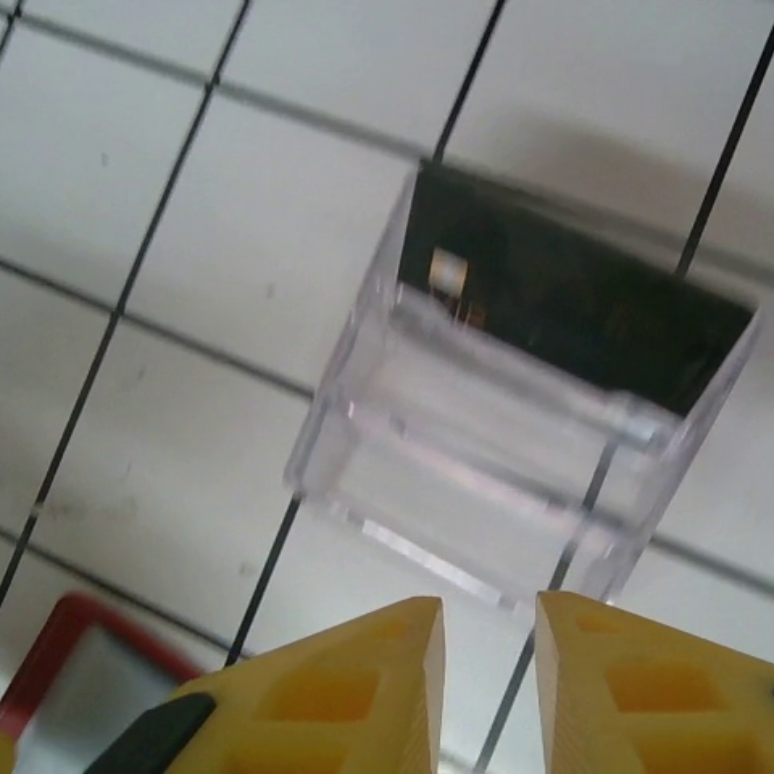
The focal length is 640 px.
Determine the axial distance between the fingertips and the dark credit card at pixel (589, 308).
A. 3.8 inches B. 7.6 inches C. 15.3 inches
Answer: A.
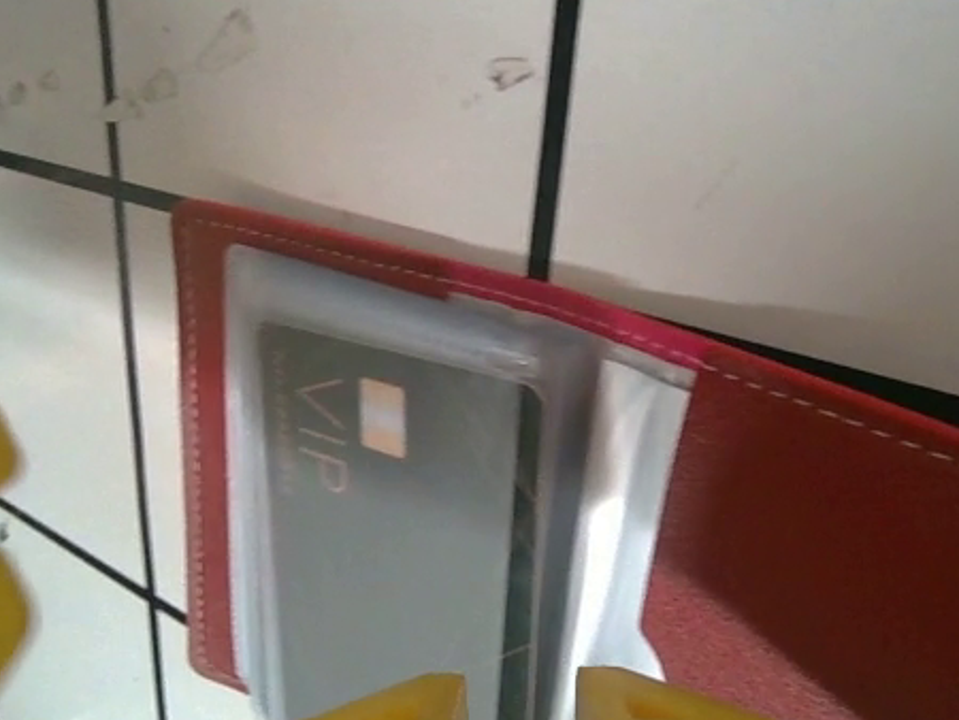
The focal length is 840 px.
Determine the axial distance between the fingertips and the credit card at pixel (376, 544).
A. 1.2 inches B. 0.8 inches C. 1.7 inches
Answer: C.
